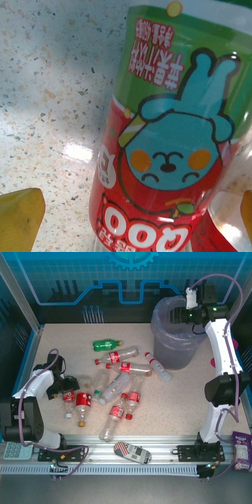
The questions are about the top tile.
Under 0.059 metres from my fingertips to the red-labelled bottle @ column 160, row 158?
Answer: Yes
